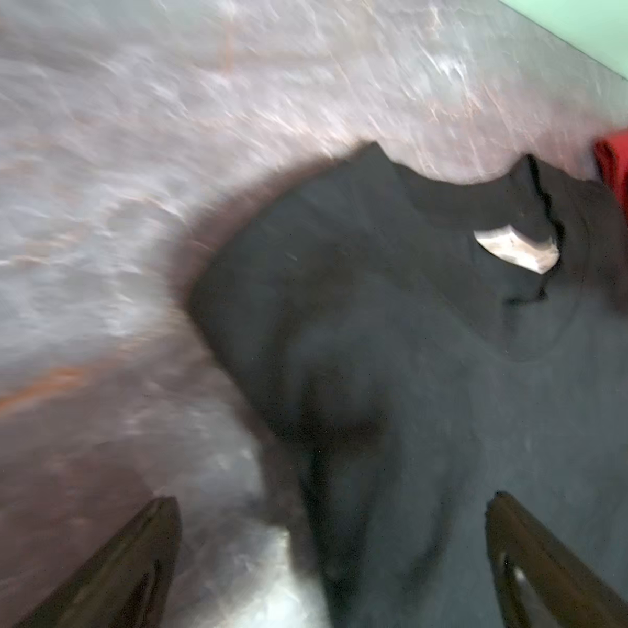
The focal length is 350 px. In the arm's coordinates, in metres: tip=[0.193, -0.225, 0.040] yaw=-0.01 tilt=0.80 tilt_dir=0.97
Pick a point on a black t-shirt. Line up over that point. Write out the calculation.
Black t-shirt: pixel (444, 378)
Spot straight below the gripper: (285, 480)
Gap right in the picture ≈ 0.064 m
Gap up in the picture ≈ 0.033 m
Picture right, in the arm's axes = (cos(yaw), sin(yaw)) = (cos(-0.01), sin(-0.01)) = (1.000, -0.010)
Picture up, in the arm's axes = (-sin(yaw), cos(yaw)) = (0.010, 1.000)
Move = gap right × picture right + gap up × picture up = 0.064 × (1.000, -0.010) + 0.033 × (0.010, 1.000) = (0.064, 0.032) m
Goal = tip + move = (0.193, -0.225) + (0.064, 0.032) = (0.257, -0.193) m
Length of the move = √(0.064² + 0.032²) = 0.072 m
Lined up before the move (within 0.02 m)? 0.072 ≥ 0.02, so no
